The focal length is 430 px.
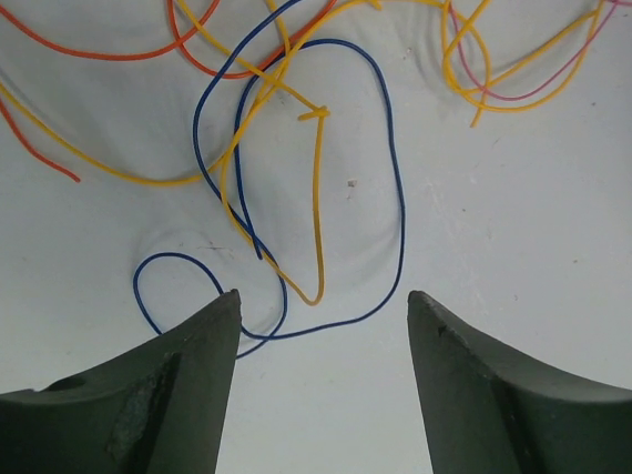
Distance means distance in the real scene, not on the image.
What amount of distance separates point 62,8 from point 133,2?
24mm

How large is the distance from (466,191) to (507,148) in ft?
0.092

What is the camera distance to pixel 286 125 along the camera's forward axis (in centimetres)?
18.5

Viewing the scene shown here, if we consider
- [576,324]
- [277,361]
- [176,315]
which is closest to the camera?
[176,315]

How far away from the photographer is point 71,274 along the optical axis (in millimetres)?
193

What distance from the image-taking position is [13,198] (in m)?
0.176

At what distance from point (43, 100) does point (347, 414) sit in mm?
220

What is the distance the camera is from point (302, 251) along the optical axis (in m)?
0.210

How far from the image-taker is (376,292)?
0.227 meters

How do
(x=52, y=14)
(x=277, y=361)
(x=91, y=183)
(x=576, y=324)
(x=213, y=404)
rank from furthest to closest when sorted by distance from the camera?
(x=576, y=324)
(x=277, y=361)
(x=91, y=183)
(x=52, y=14)
(x=213, y=404)

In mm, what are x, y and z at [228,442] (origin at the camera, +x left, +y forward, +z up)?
(51, 249, -119)

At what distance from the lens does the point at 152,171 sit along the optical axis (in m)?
0.182

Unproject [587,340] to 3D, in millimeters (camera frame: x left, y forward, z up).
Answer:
(-177, 274, -67)

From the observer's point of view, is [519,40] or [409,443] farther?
[409,443]

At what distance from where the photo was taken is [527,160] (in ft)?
0.702

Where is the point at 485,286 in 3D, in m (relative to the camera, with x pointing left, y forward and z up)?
(-0.095, 0.240, -0.028)

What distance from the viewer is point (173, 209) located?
19.0cm

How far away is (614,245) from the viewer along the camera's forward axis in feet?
0.809

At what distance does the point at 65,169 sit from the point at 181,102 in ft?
0.175

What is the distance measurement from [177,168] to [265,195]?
0.039m

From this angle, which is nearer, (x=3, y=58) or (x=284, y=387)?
(x=3, y=58)

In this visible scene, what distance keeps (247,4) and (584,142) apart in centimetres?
17.5

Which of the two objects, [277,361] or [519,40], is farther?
[277,361]
